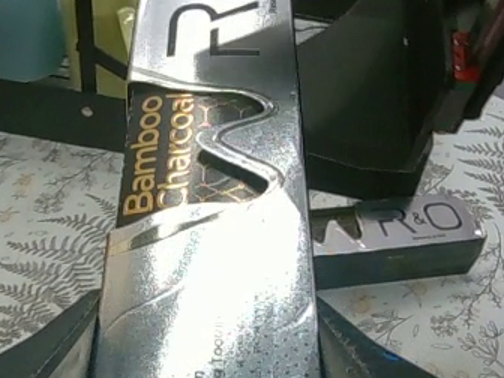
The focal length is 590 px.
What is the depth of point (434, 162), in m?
0.510
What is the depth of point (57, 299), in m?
0.387
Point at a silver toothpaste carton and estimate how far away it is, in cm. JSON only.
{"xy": [210, 248], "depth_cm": 12.8}
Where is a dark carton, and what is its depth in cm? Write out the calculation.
Pixel: (404, 239)
Edges: (394, 199), (403, 280)
Size in pixels = sqrt((403 - 394)**2 + (280 - 199)**2) = 81 px
Real size ~ 5.6 cm
Depth = focal length * real size / size in pixels = 590 * 5.6 / 81 = 40.8 cm
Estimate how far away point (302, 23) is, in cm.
63.0
